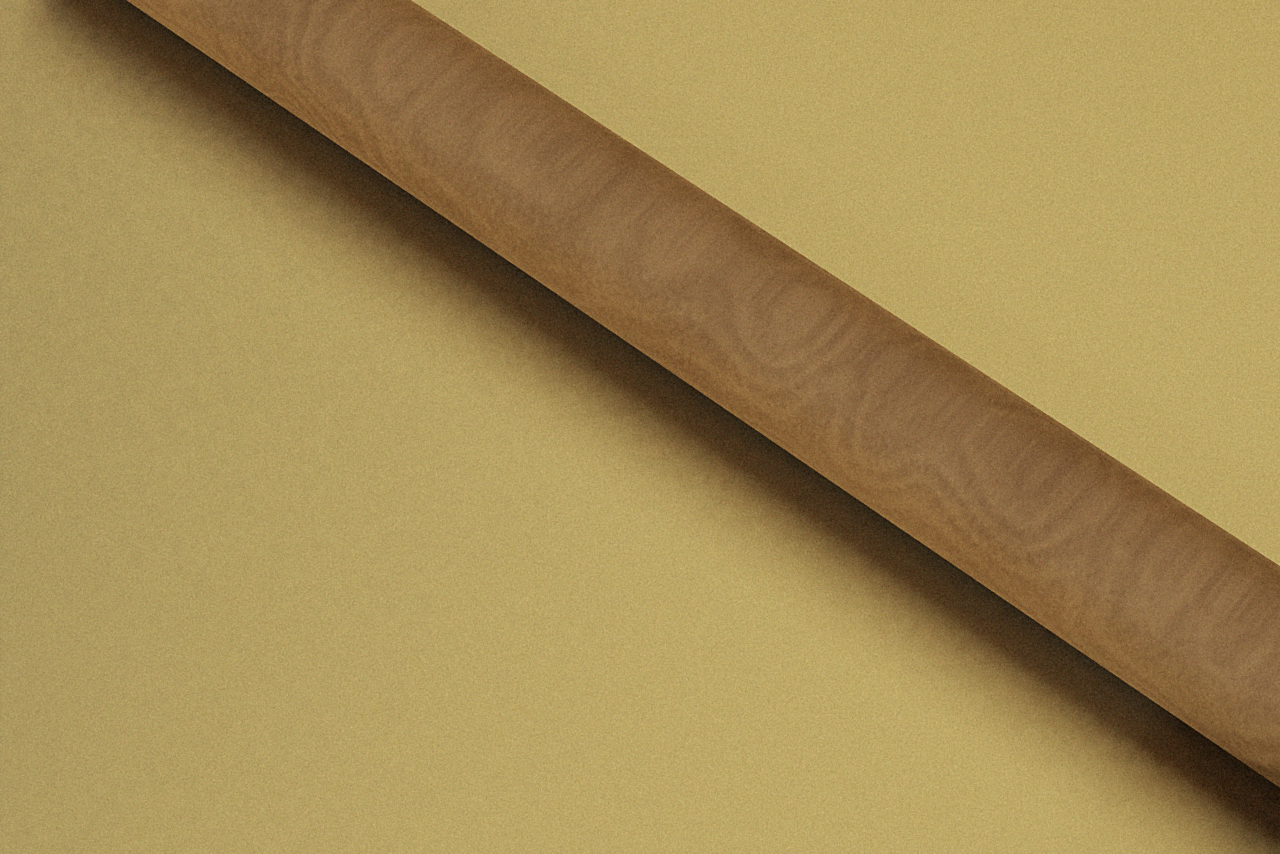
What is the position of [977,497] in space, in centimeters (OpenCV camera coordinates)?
(4.6, 1.0, 36.6)

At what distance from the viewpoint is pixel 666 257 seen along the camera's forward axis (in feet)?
1.261

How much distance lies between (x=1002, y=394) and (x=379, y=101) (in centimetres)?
10.4

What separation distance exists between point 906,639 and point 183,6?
15.0cm

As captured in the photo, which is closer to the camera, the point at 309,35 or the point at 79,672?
the point at 79,672

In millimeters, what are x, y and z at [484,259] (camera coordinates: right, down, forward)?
(-24, -26, 414)

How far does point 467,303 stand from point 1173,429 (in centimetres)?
10.8

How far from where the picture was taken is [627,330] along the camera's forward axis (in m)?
0.391

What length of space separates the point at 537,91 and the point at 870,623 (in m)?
0.094

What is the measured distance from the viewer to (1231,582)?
1.168ft

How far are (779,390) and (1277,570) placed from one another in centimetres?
7.3

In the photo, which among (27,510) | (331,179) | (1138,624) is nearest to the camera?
(1138,624)

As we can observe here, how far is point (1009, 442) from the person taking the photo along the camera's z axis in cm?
36.7

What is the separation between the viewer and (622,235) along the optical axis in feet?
1.269

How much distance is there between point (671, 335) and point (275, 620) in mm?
70

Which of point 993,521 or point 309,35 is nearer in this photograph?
point 993,521

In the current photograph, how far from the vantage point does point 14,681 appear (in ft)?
1.236

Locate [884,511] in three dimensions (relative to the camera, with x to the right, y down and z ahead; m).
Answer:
(0.035, 0.012, 0.378)

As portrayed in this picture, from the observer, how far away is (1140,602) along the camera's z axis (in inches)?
14.06

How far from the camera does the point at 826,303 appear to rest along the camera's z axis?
37.9 centimetres

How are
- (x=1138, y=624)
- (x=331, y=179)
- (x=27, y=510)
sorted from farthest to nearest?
(x=331, y=179), (x=27, y=510), (x=1138, y=624)

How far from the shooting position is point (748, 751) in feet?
1.218

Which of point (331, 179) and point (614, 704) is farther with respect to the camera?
point (331, 179)
